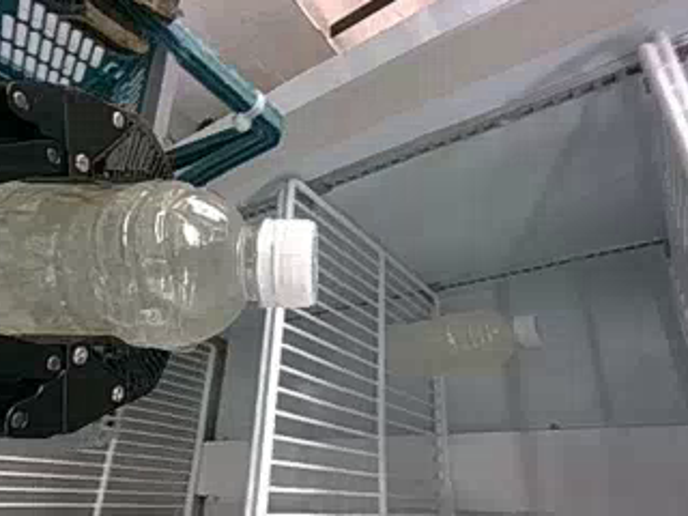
Need the camera-distance difference: point x=308, y=177 minus point x=435, y=67.
0.112m

Need the camera-distance difference: point x=209, y=175 minus point x=22, y=271.
0.119m

Need the camera-distance difference: point x=555, y=308 minus point x=306, y=269.
0.438m

How far from the camera would you say point x=33, y=291 is?
0.136m

How long would a straight line from point x=33, y=291 to point x=435, y=67 be?
0.285m

Let me check the distance from point x=306, y=269 to point x=22, y=271.
0.086m

